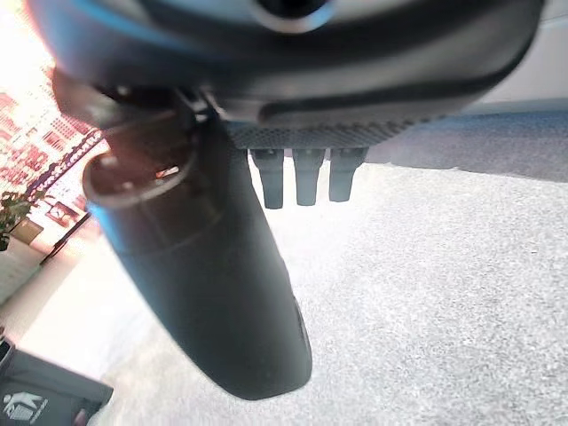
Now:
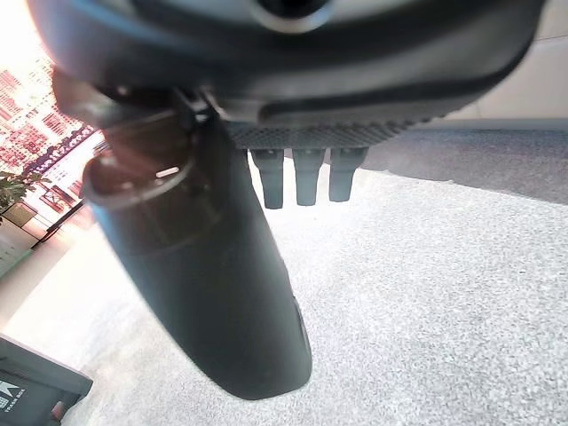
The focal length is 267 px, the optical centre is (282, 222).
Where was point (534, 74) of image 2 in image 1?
[532, 56]
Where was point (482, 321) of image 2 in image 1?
[497, 303]
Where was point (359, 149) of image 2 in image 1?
on the gripper
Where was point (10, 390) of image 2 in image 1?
[34, 401]
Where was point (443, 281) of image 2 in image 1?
[456, 267]
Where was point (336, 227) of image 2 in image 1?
[344, 222]
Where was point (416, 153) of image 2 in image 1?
[418, 143]
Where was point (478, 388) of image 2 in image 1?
[498, 368]
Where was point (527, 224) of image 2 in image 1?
[535, 205]
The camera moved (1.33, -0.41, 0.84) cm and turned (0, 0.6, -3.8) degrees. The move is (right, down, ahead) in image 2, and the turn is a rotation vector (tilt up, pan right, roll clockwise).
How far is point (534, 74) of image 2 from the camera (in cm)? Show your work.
In image 1: (532, 56)
Lens distortion: small
Corrected for the turn = (532, 56) rotated by (0, -0.6, 3.8) degrees = (537, 74)
Disparity in x = 537 - 534 = 3 px, too small to triangulate
Depth by eye: about 41.2 cm
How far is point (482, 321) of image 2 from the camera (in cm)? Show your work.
In image 1: (497, 303)
Lens distortion: small
Corrected for the turn = (497, 303) rotated by (0, -0.6, 3.8) degrees = (487, 316)
Disparity in x = 487 - 482 = 5 px, too small to triangulate
Depth by eye: about 37.7 cm
